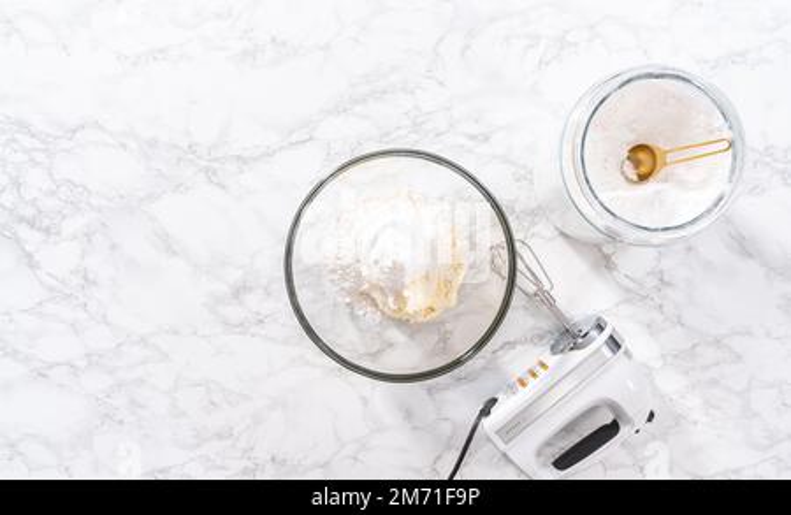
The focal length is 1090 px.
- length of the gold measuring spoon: 10.7 centimeters
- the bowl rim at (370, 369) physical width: 23.1 centimeters
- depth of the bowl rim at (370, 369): 109.5 centimeters
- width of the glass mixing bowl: 22.9 centimeters
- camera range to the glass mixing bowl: 106.3 centimeters
